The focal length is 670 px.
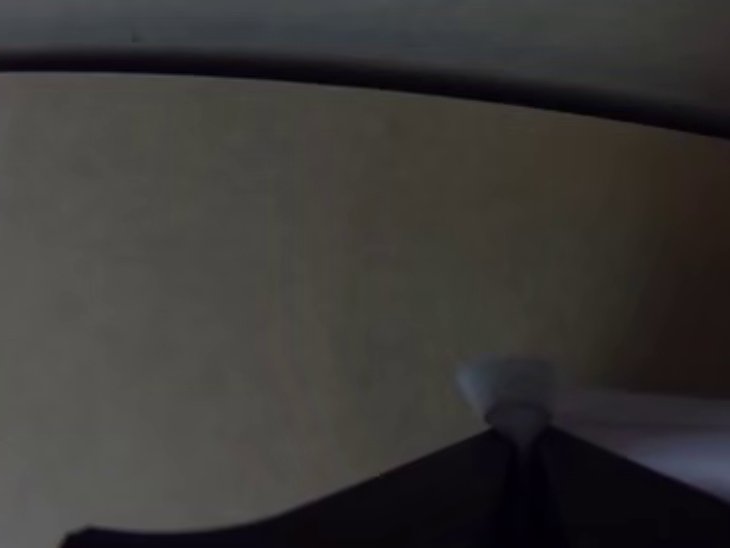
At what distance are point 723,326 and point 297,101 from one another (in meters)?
0.142

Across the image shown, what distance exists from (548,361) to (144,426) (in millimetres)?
113

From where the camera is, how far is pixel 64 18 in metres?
0.213

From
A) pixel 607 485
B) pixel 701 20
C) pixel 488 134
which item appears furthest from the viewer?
pixel 488 134

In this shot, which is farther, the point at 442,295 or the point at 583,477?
the point at 442,295

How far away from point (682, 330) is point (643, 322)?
1.2cm

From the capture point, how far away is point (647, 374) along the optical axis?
168mm

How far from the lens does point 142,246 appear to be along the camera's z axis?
19.2 cm

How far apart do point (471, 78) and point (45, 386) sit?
0.548 ft

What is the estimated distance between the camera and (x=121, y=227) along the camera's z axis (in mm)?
195

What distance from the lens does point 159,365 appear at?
182mm

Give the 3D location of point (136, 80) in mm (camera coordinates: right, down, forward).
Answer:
(-79, -63, 209)

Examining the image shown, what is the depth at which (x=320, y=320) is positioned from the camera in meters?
0.181

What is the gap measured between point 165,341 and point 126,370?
15mm

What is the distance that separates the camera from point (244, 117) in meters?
0.200

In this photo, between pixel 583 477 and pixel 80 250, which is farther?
pixel 80 250

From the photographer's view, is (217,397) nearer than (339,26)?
Yes

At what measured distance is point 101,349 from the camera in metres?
0.185

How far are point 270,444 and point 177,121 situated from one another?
0.102 m

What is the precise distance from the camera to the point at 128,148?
0.202 metres

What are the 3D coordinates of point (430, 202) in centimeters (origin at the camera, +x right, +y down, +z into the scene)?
(1.8, -2.0, 18.7)

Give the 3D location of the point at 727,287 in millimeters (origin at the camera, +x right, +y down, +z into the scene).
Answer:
(103, 4, 172)

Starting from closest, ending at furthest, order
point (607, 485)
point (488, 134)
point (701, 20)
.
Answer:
point (607, 485)
point (701, 20)
point (488, 134)
